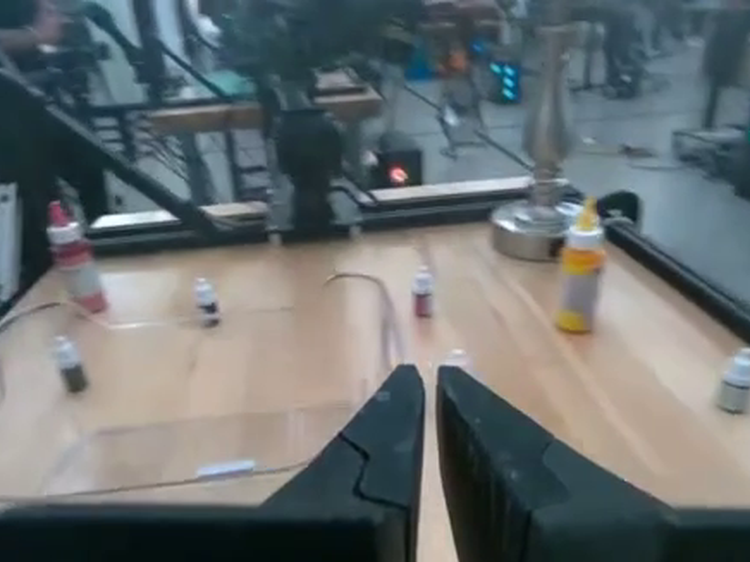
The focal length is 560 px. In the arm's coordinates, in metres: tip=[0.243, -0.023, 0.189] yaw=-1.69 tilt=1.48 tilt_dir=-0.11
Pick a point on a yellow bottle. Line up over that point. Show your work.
Yellow bottle: at (585, 255)
Going straight down, the gripper lands: below the image
Offset right in the image ≈ 0.156 m
Offset up in the image ≈ 0.351 m
Image right, in the arm's axes = (cos(yaw), sin(yaw)) = (cos(-1.69), sin(-1.69)) = (-0.119, -0.993)
Image up, in the arm's axes = (-sin(yaw), cos(yaw)) = (0.993, -0.119)
Move = offset right × image right + offset up × image up = 0.156 × (-0.119, -0.993) + 0.351 × (0.993, -0.119) = (0.330, -0.197) m
Target = tip + move = (0.243, -0.023) + (0.330, -0.197) = (0.573, -0.220) m
Length of the move = √(0.330² + (-0.197)²) = 0.384 m
Lined up before the move (within 0.02 m)? 0.384 ≥ 0.02, so no
